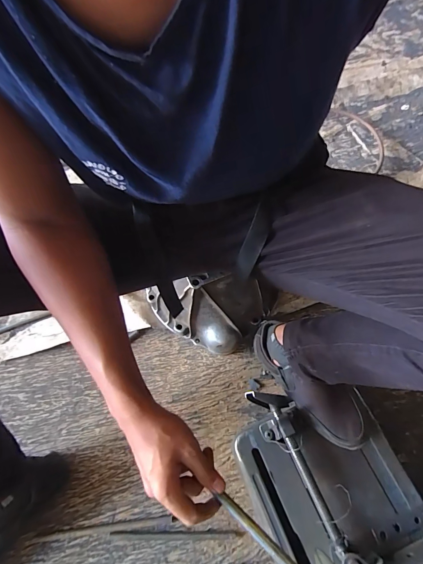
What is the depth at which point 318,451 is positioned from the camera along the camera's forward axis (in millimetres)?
508

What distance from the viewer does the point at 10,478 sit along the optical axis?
1.546ft

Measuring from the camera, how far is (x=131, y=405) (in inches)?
12.21

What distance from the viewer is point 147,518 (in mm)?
532

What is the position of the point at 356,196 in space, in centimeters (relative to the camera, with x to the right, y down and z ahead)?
(15.9, -9.2, 33.7)

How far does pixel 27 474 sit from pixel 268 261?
52.9 centimetres

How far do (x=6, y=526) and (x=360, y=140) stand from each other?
121.2cm

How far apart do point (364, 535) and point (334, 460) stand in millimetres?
107

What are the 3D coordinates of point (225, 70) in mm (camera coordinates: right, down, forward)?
(9, -126, 194)

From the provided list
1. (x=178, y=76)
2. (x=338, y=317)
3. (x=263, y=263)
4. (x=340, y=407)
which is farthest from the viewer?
(x=340, y=407)

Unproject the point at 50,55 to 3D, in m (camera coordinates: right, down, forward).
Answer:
(-0.087, -0.123, 0.181)

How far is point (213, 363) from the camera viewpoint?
66.5cm

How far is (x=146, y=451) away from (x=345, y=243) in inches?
11.68

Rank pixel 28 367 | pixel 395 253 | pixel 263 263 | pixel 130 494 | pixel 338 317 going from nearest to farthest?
pixel 395 253 → pixel 263 263 → pixel 338 317 → pixel 130 494 → pixel 28 367

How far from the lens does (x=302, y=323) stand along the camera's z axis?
0.489 meters

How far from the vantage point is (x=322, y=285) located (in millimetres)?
346

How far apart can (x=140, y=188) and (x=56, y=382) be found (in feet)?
1.795

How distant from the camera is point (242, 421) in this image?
1.977ft

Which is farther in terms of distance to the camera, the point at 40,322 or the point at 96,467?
the point at 40,322

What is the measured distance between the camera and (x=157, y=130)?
22.8 cm

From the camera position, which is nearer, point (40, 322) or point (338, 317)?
point (338, 317)

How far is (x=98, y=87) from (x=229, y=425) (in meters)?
0.581
